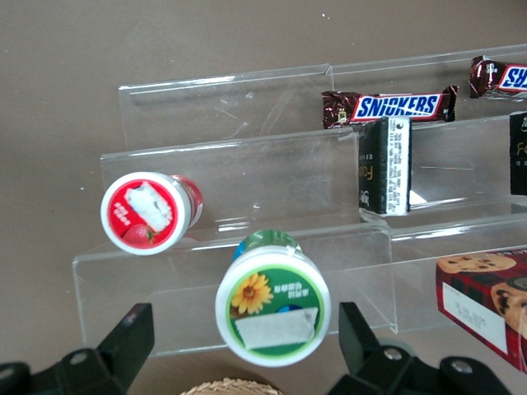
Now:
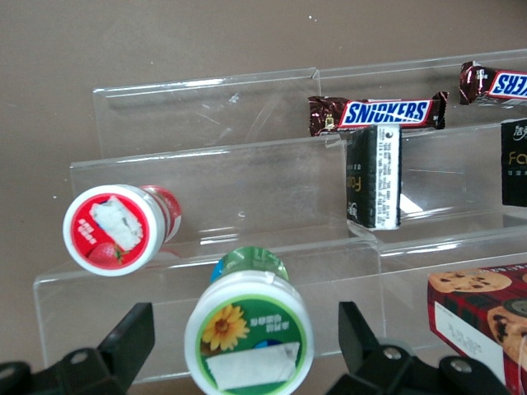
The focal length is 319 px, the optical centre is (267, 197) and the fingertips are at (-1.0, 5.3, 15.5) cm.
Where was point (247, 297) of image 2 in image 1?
[271, 266]
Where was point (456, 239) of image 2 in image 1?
[465, 224]
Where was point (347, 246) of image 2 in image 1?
[360, 230]
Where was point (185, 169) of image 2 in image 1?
[206, 160]
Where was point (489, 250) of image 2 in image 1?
[497, 236]
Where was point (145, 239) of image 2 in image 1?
[174, 221]
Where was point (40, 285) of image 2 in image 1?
[78, 264]
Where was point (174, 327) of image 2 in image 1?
[199, 304]
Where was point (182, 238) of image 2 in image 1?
[202, 225]
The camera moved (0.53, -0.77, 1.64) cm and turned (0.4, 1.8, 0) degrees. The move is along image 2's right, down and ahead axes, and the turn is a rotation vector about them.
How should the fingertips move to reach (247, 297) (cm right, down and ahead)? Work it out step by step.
Match in image 1: (271, 266)
Lens distortion: small
With the camera's turn undone = (271, 266) rotated by (-0.4, -1.8, 0) degrees = (261, 268)
Parallax in y = 268 - 297 = -29 px
Pixels from centre = 268 - 197 = 71 px
Depth = (focal length * move down - pixels from centre * move ahead) / parallax = (319 * (-0.77) - 71 * 1.64) / (-29) = (-245.63 - 116.44) / (-29) = -362.07 / (-29) = 12.5 cm
Right of the camera = (x - centre x) * depth / focal length = (247 - 267) * 12.5 / 319 = -0.8 cm
Down from the camera = (y - centre y) * depth / focal length = (297 - 197) * 12.5 / 319 = 3.9 cm
From the fingertips = (right, down, depth) - fingertips = (-0.8, 3.9, 12.5) - (-1.0, 5.3, 15.5) = (0.2, -1.4, -3.0) cm
Between the fingers? maybe
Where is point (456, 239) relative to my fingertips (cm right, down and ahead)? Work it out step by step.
Match in image 1: (465, 224)
Lens distortion: small
With the camera's turn undone = (465, 224) rotated by (-0.4, -1.8, 0) degrees = (451, 226)
Parallax in y = 226 - 239 = -13 px
Pixels from centre = 226 - 197 = 29 px
Depth = (focal length * move down - pixels from centre * move ahead) / parallax = (319 * (-0.77) - 29 * 1.64) / (-13) = (-245.63 - 47.56) / (-13) = -293.19 / (-13) = 22.6 cm
Right of the camera ≈ 13.6 cm
Down from the camera ≈ 3.0 cm
From the fingertips = (right, down, depth) - fingertips = (13.6, 3.0, 22.6) - (-1.0, 5.3, 15.5) = (14.6, -2.3, 7.1) cm
Between the fingers? no
